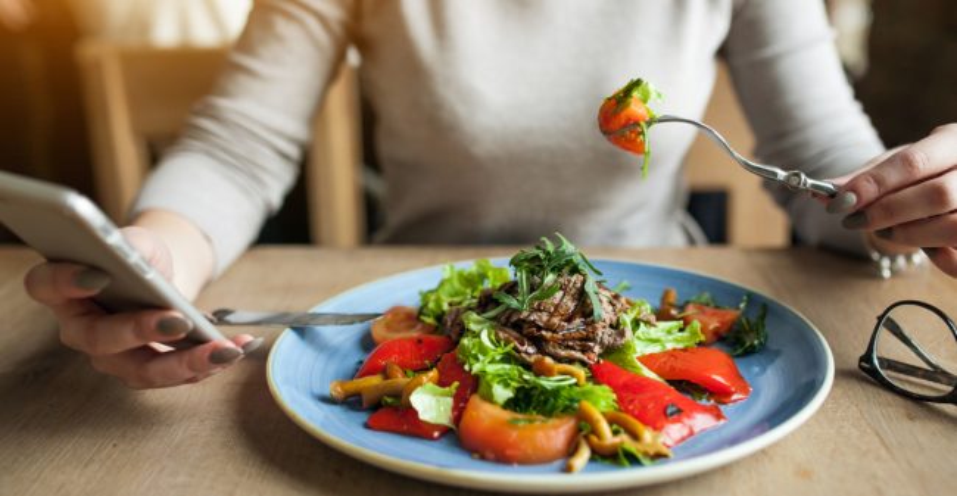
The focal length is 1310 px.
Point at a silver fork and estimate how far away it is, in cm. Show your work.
Location: (748, 165)
Edge pixels: (624, 127), (834, 195)
Size in the image = sqrt((834 - 624)^2 + (195 - 127)^2) = 221 px
Real size: about 10.1 cm
Depth = focal length * real size / size in the image = 1310 * 10.1 / 221 = 59.9 cm
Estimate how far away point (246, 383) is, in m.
0.63
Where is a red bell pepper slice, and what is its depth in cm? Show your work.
Location: (657, 404)
Edge pixels: (592, 370), (710, 427)
Size in the image = sqrt((710 - 592)^2 + (427 - 370)^2) = 131 px
Real size: about 5.6 cm
Depth = focal length * real size / size in the image = 1310 * 5.6 / 131 = 56.0 cm
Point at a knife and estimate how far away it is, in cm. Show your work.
Location: (286, 318)
Edge pixels: (206, 317), (380, 315)
Size in the image = sqrt((380 - 206)^2 + (317 - 315)^2) = 174 px
Real size: about 8.8 cm
Depth = focal length * real size / size in the image = 1310 * 8.8 / 174 = 66.3 cm
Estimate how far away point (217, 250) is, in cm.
77.6
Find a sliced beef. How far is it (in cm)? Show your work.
Location: (555, 323)
Edge pixels: (445, 320), (652, 317)
Size in the image = sqrt((652 - 445)^2 + (320 - 317)^2) = 207 px
Real size: about 9.8 cm
Depth = focal length * real size / size in the image = 1310 * 9.8 / 207 = 62.0 cm
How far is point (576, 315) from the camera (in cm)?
62.0
